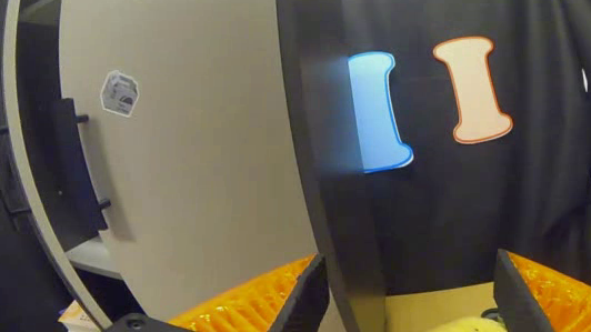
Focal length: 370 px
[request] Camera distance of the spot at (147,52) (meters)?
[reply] Approximately 0.298 m
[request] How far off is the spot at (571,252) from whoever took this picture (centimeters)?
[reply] Approximately 78.7 cm
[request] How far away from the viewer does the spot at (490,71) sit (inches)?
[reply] Approximately 31.5 in
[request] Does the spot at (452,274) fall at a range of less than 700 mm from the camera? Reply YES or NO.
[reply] NO
